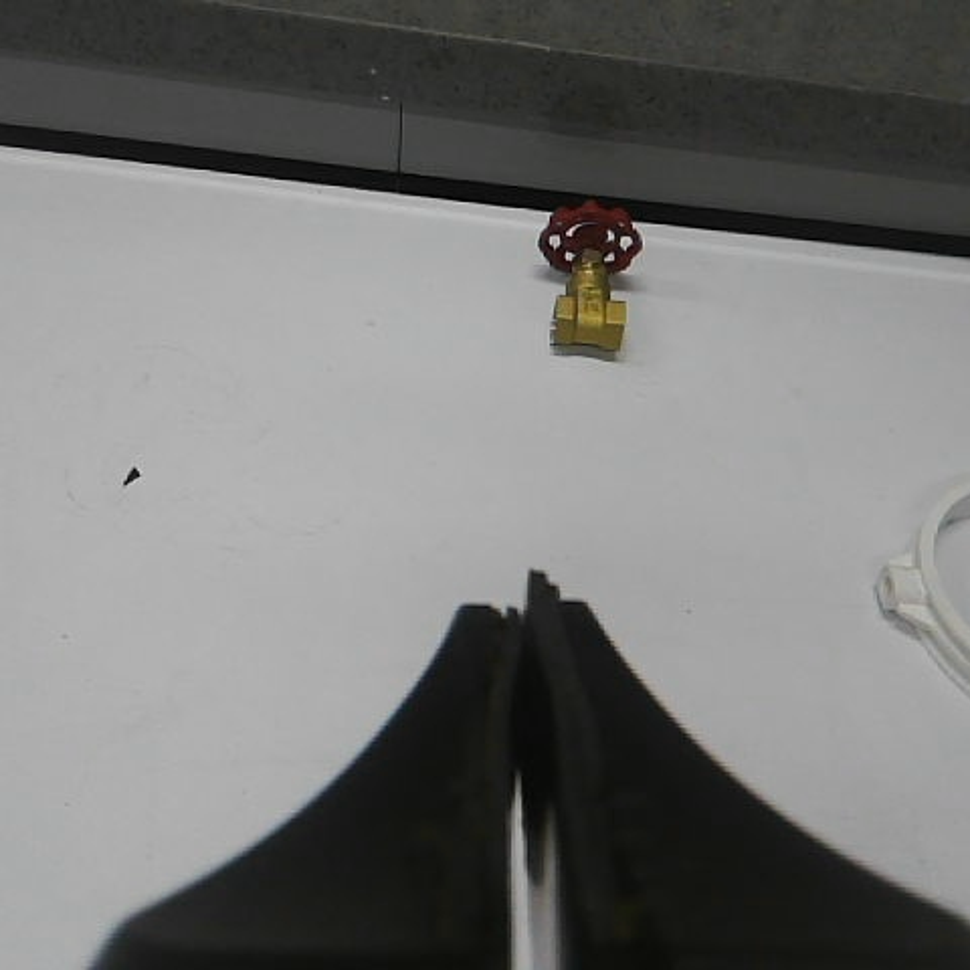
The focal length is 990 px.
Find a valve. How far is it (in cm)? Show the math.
Pixel: (591, 241)
Opposite edges: (579, 345), (595, 200)
Size in the image = √((595 − 579)² + (345 − 200)²) = 146 px
Actual size ≈ 7.3 cm
Depth = focal length × actual size ÷ size in the image = 990 × 7.3 ÷ 146 = 49.5 cm
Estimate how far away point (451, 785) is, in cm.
7.8
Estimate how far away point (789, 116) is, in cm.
52.1
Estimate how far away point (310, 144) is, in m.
0.558
